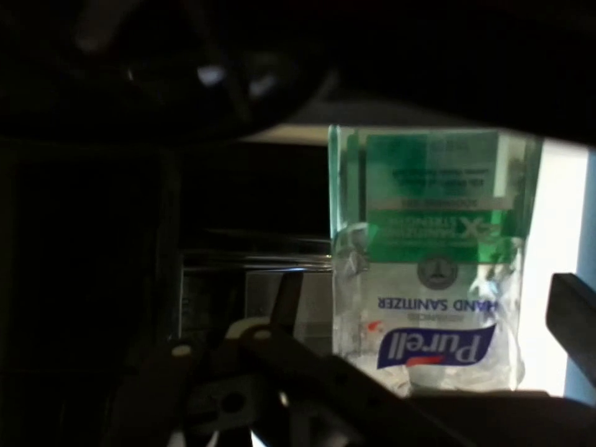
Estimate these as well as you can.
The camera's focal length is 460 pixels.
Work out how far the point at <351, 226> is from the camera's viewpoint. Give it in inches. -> Maybe 4.9 inches.
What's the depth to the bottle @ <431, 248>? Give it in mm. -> That's 119 millimeters.
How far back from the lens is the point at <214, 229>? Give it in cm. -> Approximately 21.7 centimeters.
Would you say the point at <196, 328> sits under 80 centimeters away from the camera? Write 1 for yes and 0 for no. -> 1
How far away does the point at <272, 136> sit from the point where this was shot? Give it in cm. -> I'd estimate 20.9 centimeters.
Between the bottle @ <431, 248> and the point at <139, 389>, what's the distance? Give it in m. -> I'd say 0.076 meters.
